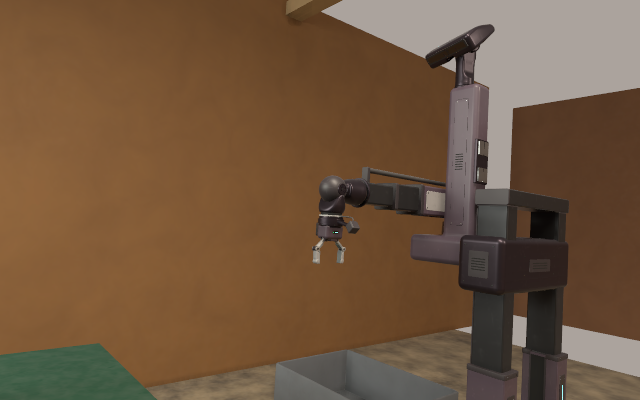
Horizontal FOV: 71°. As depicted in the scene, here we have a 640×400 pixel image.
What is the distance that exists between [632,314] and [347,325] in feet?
13.45

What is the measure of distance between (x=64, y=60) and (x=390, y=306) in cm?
392.2

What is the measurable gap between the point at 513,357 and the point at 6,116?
4981 mm

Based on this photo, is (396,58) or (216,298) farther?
(396,58)

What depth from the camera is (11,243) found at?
9.205ft

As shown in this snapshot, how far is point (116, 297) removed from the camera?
320.3cm

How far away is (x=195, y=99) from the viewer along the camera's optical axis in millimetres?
3584

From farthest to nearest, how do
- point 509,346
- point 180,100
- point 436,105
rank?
1. point 436,105
2. point 180,100
3. point 509,346

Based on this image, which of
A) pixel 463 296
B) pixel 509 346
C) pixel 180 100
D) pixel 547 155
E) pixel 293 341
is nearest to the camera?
pixel 509 346

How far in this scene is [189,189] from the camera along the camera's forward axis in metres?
3.55

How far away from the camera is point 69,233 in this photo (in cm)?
301.2

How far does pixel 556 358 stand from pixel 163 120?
3002 millimetres

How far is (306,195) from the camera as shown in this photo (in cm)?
430.7

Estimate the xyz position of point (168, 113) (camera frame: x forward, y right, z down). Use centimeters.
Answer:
(344.4, -117.2, -66.9)

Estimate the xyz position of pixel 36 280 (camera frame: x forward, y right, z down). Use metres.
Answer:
(2.891, -1.842, 0.523)

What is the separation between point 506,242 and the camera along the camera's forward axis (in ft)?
4.21

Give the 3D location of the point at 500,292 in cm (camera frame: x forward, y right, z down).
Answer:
(127.3, 51.6, 26.5)

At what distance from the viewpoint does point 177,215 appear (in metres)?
3.49

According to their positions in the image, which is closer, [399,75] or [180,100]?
[180,100]

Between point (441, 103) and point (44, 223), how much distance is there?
4582mm

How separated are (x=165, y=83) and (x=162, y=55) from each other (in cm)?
21.2

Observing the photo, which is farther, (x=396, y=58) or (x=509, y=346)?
(x=396, y=58)

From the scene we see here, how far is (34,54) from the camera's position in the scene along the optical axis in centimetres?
288.3
